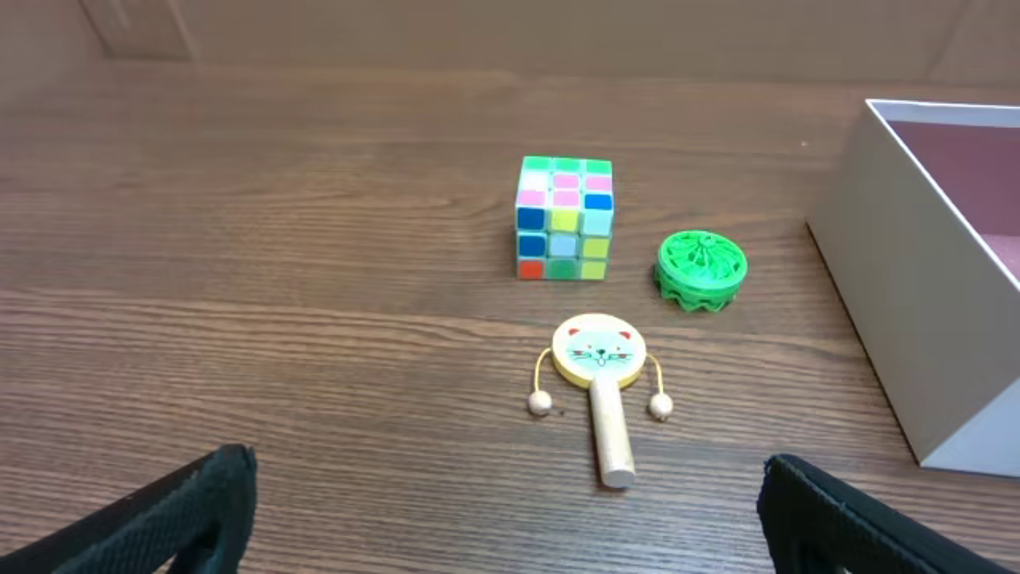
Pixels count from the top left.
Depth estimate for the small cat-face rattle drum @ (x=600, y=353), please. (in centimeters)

Approximately 27.9 cm

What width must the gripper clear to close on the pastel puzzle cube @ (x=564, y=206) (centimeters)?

Approximately 5.7 cm

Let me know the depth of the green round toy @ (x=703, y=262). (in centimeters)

Approximately 31.1 cm

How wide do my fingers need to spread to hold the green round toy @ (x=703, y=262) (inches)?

Approximately 2.0 in

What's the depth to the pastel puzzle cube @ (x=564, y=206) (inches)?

Approximately 11.7 in

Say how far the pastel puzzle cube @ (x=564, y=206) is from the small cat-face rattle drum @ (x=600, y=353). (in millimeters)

Approximately 85 mm

